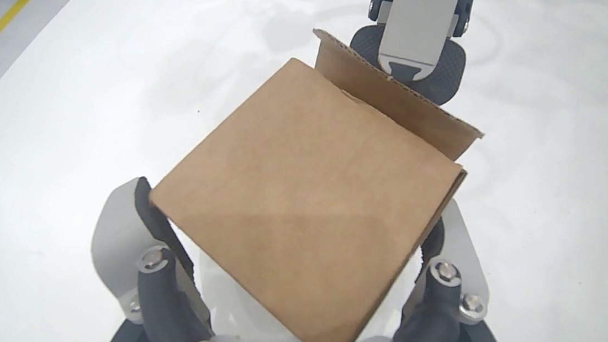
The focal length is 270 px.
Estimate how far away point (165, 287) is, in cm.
7.3
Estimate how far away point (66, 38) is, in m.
0.225
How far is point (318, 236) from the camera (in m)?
0.089
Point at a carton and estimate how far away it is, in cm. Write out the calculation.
Position in the image: (309, 200)
Endpoints: (229, 116), (400, 271)
Size in the image = sqrt((400 - 229)^2 + (271 - 116)^2) = 231 px
Physical size ≈ 8.5 cm
Distance from the camera = focal length * physical size / size in the image = 270 * 8.5 / 231 = 9.9 cm
